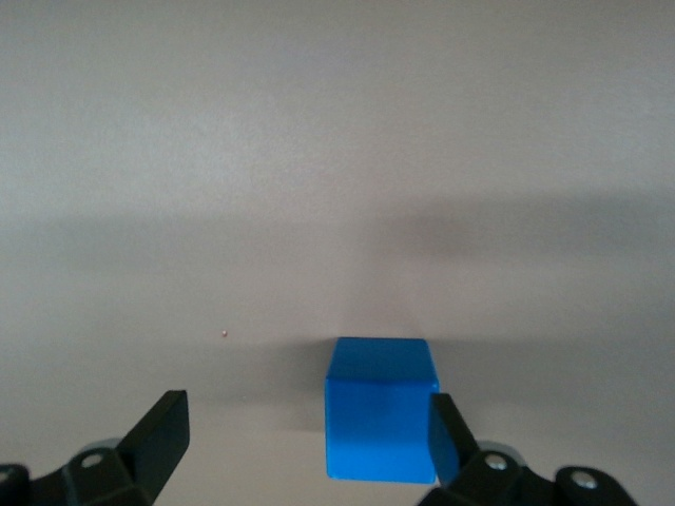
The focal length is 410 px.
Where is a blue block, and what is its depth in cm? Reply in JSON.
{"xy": [381, 380], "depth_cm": 17.0}
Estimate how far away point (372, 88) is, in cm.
19.5
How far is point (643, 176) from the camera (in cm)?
18.7
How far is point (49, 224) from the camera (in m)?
0.23
